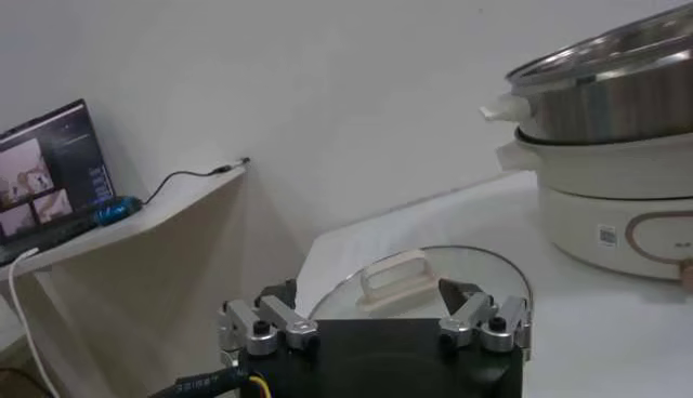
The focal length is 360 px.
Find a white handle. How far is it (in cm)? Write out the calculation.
Position in the image: (417, 282)
Opposite edges: (385, 258), (400, 299)
Size in the image = √((400 - 385)² + (299 - 258)²) = 44 px
True size ≈ 5.2 cm
Distance from the camera = focal length · true size / size in the image = 360 · 5.2 / 44 = 42.5 cm
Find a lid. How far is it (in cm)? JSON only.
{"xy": [391, 290], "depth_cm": 43.5}
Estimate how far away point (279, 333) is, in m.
0.17
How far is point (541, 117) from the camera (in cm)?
36.3
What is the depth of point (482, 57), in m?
0.67
